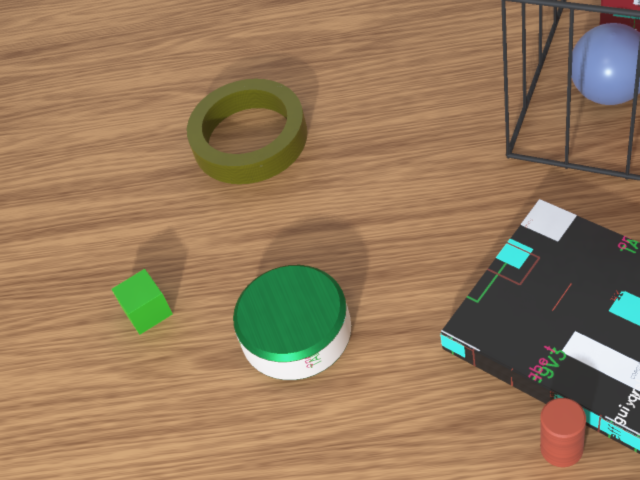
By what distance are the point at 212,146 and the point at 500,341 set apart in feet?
1.091

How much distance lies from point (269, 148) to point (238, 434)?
0.254 metres

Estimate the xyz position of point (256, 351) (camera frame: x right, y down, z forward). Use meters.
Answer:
(-0.046, 0.080, 0.755)

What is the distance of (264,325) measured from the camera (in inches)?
30.11

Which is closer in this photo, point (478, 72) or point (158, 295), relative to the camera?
point (158, 295)

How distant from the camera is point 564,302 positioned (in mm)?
749

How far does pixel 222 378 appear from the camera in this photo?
785 millimetres

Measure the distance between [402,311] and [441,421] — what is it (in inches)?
3.83

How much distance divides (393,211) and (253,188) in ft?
0.410

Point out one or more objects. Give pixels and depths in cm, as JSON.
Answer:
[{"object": "block", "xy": [142, 301], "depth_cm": 80.2}, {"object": "can", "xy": [292, 322], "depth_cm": 76.2}]

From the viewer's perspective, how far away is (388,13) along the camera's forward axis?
0.998 metres

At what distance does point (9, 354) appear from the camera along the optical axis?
0.830 meters

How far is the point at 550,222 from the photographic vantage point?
0.793 meters

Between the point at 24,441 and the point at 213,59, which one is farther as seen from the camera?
the point at 213,59

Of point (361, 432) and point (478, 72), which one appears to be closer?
point (361, 432)

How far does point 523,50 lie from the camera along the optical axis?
0.838m

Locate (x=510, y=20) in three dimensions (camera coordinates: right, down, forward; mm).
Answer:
(176, -202, 965)

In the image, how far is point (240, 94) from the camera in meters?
0.936
